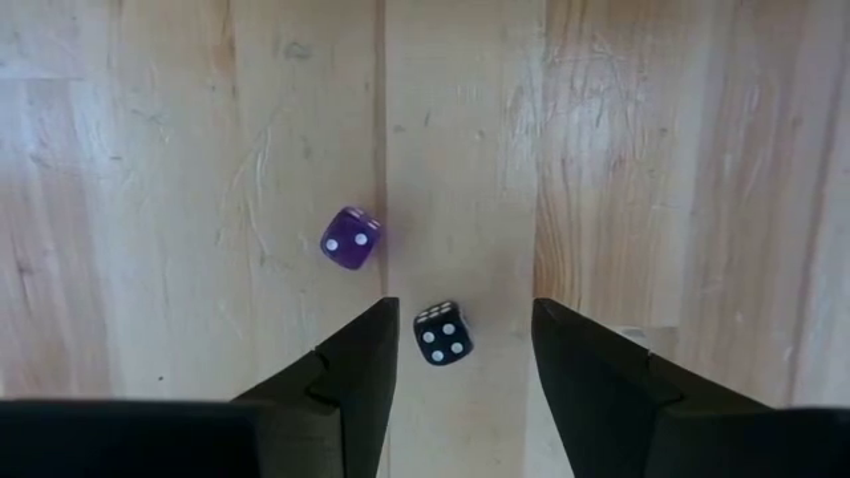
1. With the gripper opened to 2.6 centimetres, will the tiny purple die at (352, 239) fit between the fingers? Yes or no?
Yes
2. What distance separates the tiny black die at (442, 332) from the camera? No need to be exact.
It's 12 centimetres away.
